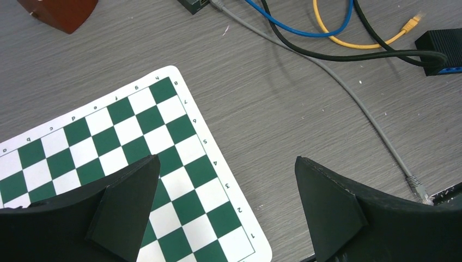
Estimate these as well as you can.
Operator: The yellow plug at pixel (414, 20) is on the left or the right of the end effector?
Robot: right
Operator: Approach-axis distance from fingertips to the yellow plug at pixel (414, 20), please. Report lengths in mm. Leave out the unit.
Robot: 313
